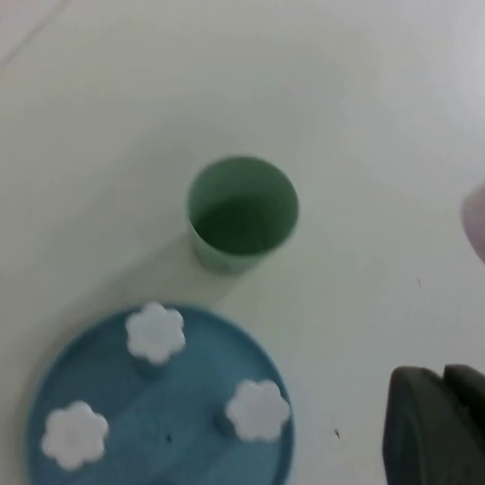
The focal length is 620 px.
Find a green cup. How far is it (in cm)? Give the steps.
Position in the image: (243, 206)
Edges: (192, 240), (286, 177)
Size in pixels = √((286 − 192)² + (240 − 177)²) = 113 px
True size ≈ 8.0 cm
Distance = focal length × true size ÷ size in pixels = 620 × 8.0 ÷ 113 = 43.9 cm
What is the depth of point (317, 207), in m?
0.537
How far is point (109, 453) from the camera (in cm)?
46.2
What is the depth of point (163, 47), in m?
0.592
